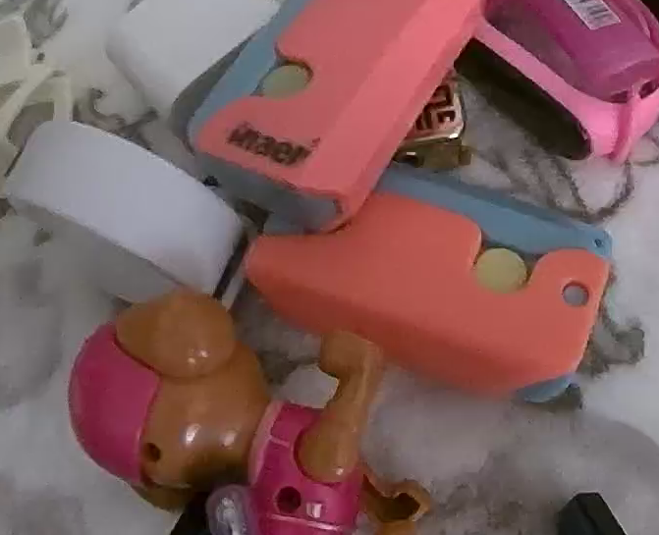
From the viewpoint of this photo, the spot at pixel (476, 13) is 0.13m away.
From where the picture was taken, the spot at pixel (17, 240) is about 0.17m away.
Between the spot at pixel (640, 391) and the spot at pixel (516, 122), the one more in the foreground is the spot at pixel (640, 391).
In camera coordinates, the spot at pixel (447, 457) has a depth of 0.12m.
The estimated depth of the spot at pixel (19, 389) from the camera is 0.15m.
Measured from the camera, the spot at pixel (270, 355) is 0.14m away.
